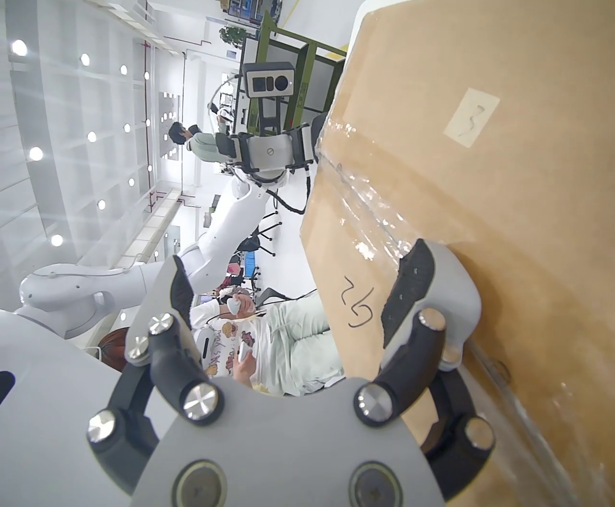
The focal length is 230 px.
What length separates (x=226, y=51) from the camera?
5247 mm

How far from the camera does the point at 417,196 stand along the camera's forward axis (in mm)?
118

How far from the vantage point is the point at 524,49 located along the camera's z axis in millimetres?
68

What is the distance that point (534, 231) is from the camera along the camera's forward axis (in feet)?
0.23

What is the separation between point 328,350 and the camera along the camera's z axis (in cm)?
83.0

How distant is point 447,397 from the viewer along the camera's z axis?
0.222 ft

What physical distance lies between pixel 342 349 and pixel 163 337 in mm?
154

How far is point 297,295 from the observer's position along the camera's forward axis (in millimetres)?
2530

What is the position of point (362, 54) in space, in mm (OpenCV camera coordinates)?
(47, -141, 162)

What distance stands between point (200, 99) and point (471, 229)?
7.16m

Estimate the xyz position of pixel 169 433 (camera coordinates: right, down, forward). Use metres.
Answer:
(-0.031, 0.045, 0.051)

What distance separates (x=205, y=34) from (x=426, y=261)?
738.7 centimetres

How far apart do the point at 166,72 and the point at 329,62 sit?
5.99 meters

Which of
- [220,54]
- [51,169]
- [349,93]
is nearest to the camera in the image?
[349,93]

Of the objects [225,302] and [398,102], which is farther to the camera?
[225,302]

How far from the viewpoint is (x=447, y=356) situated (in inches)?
2.84

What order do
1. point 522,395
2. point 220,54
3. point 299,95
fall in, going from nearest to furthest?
point 522,395 < point 299,95 < point 220,54

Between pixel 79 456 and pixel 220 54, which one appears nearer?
pixel 79 456

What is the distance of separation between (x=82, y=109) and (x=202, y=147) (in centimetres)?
430.5

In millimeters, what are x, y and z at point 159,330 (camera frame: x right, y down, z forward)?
(-47, 29, 75)

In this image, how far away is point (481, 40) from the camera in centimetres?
8.3

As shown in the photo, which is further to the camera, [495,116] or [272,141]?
[272,141]

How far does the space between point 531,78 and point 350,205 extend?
124mm
